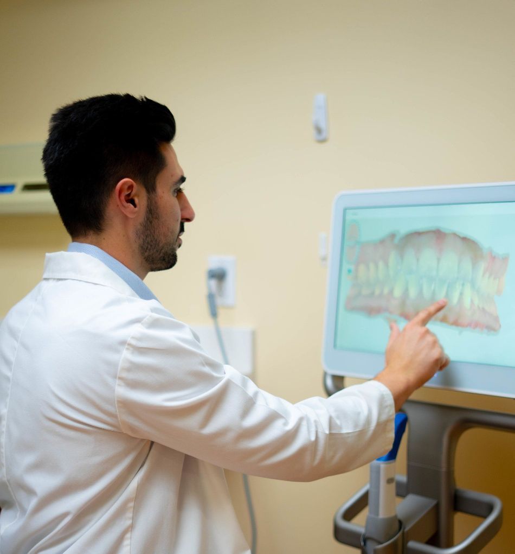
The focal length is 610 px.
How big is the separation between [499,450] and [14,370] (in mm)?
1080

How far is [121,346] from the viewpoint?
83cm

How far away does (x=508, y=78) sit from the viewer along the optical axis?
1.38 m

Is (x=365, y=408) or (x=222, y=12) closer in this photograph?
(x=365, y=408)

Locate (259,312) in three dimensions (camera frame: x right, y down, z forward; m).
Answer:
(0.01, 0.10, 1.68)

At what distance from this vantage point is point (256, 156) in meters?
1.66

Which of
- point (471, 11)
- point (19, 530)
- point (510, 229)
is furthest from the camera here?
point (471, 11)

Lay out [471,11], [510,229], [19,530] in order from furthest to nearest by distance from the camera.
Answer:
[471,11] → [510,229] → [19,530]

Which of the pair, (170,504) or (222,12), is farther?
(222,12)

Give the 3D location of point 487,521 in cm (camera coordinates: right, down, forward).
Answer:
(39, 41, 103)

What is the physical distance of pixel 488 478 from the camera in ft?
4.67

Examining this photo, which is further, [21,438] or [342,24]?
[342,24]

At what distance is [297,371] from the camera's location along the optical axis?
5.39 feet

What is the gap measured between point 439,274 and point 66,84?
132cm

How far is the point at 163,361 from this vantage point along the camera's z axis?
845 millimetres

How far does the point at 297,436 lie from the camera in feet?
2.98

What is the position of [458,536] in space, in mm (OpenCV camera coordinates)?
(483, 625, 1468)

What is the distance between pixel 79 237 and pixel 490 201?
72cm

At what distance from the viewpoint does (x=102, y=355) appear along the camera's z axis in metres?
0.84

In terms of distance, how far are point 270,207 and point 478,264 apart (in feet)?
2.26

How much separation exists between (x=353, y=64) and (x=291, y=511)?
3.89 ft

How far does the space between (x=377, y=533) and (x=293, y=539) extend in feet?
2.34

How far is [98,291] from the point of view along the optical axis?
0.92m
